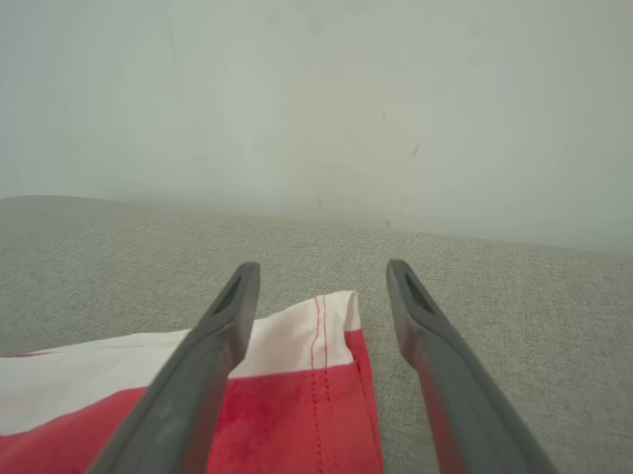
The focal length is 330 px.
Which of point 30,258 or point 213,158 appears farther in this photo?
point 213,158

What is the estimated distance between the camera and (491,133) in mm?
315

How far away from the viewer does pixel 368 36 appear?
319 mm

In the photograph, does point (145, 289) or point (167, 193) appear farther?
point (167, 193)

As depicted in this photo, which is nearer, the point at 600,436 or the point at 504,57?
the point at 600,436

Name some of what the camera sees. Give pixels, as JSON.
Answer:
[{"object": "hem", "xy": [321, 323]}]

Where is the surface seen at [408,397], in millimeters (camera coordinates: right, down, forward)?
(35, 60, 115)

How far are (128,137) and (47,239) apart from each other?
288mm

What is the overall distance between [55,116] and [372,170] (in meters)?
0.539

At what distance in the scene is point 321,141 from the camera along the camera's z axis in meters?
0.399

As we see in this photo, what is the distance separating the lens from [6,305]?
8.42 inches

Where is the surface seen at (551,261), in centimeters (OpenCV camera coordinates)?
(13.1, 1.3, 17.0)

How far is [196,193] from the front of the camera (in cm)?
53.6

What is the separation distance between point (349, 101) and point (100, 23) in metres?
0.349

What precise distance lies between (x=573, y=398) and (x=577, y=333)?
3.5 cm

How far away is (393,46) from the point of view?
0.314 m

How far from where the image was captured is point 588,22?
0.803 feet

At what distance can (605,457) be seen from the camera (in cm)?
8.6
